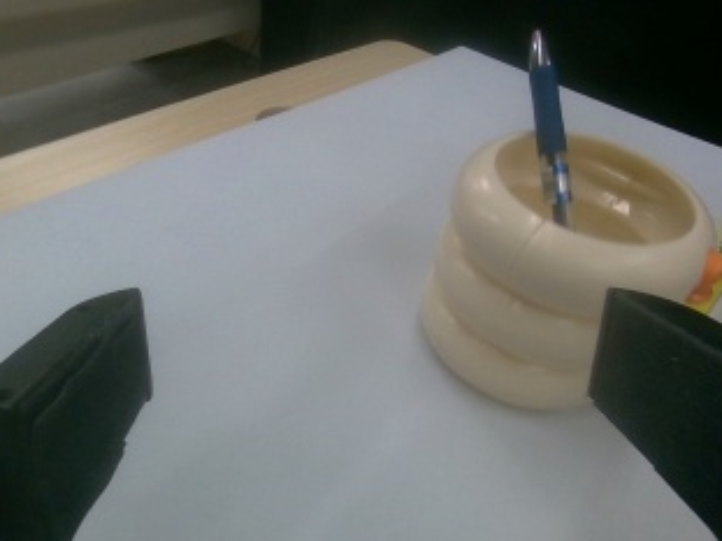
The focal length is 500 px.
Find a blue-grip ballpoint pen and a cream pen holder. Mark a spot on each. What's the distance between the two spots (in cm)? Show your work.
Blue-grip ballpoint pen: at (549, 121), depth ≈ 21.7 cm
Cream pen holder: at (525, 275), depth ≈ 18.4 cm
Offset across the image ≈ 7.1 cm
Depth offset = 21.7 − 18.4 = 3.3 cm
Straight-line distance = √(offset across the image² + depth offset²) = √(7.1² + 3.3²) = 7.8 cm
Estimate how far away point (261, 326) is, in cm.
26.2
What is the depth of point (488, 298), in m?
0.20
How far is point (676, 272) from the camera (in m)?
0.17
